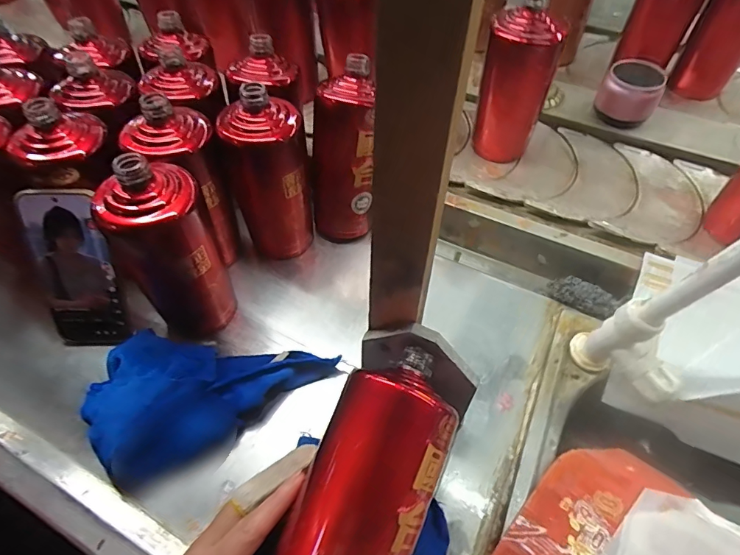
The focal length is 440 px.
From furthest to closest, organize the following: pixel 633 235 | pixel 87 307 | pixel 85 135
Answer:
pixel 633 235
pixel 87 307
pixel 85 135

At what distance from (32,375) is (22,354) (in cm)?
2.4

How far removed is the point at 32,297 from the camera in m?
0.436

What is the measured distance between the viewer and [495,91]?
0.517m

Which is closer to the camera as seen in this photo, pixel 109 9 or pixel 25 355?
pixel 25 355

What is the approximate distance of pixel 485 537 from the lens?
35.9 cm

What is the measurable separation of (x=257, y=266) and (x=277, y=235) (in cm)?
5.2

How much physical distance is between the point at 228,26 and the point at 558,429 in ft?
2.254

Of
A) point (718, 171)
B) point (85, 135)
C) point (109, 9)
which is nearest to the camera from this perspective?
point (85, 135)

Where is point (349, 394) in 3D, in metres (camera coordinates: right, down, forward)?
(-0.015, 0.083, 0.313)

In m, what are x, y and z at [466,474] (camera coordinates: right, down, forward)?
(0.085, 0.173, 0.388)

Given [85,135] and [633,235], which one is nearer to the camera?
[85,135]

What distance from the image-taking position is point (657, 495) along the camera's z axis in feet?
1.202

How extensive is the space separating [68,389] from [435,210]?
0.386 meters

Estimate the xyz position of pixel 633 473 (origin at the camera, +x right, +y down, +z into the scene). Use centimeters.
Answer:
(22.9, 17.0, 38.4)

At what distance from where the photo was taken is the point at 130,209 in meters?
0.340

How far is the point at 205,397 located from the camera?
391mm

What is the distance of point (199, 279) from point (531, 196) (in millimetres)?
395

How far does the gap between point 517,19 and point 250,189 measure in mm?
330

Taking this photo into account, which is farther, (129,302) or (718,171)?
(718,171)

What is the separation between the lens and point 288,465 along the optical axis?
0.313 meters

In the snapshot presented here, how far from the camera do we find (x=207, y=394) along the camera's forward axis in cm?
39.4

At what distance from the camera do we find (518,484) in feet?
1.250
